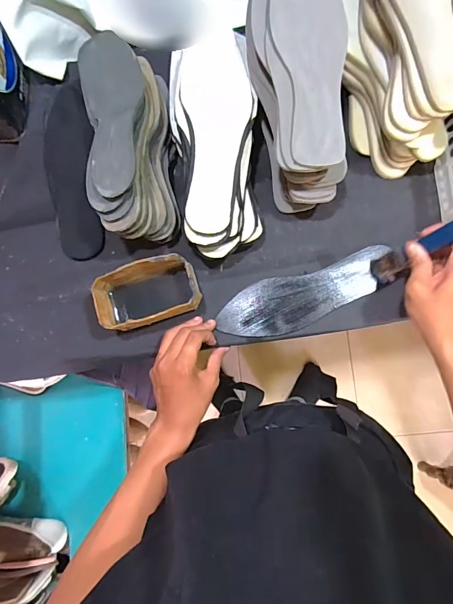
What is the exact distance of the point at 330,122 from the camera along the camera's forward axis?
42.9cm

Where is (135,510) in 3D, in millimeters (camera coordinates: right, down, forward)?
(-98, 225, 408)

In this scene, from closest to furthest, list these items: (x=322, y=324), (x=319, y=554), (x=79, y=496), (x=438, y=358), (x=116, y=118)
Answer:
(x=319, y=554) < (x=438, y=358) < (x=116, y=118) < (x=322, y=324) < (x=79, y=496)

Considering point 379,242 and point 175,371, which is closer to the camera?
point 175,371

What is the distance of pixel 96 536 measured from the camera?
1.273ft

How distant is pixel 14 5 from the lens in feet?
1.609

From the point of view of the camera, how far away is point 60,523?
2.468 ft

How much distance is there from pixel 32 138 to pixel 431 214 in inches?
23.13

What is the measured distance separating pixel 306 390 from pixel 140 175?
1.043 meters

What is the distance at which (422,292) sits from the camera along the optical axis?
41.4 centimetres

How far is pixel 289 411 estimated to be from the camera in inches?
19.25

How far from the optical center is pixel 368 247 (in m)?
0.516

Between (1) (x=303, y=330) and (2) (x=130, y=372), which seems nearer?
(1) (x=303, y=330)

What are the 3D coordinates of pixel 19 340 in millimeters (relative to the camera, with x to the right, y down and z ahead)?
(-300, 56, 549)

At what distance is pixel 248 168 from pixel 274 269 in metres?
0.141

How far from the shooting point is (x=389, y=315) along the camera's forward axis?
0.507 metres

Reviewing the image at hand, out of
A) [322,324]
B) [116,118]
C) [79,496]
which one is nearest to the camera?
[116,118]

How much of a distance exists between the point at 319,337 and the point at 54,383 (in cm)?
88.5

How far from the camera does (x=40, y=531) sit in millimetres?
731

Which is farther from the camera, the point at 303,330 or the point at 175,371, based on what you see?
the point at 303,330

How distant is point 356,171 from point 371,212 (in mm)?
62

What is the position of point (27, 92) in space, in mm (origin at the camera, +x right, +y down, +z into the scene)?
(-292, -308, 557)

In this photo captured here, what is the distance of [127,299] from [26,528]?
532 mm
